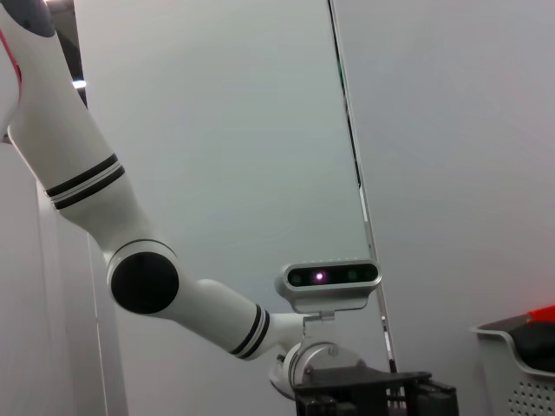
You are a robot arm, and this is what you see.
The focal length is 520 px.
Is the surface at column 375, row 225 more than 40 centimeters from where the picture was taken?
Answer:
yes
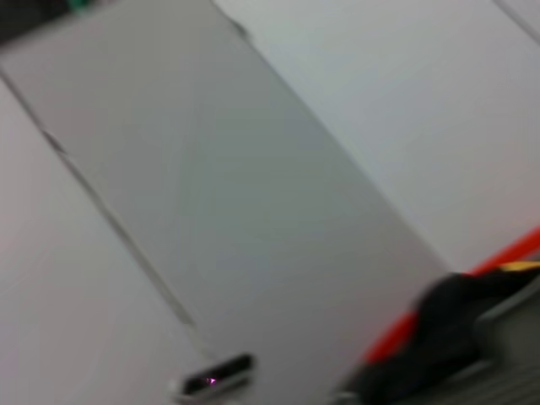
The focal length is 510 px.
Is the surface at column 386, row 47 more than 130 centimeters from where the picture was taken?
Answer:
no
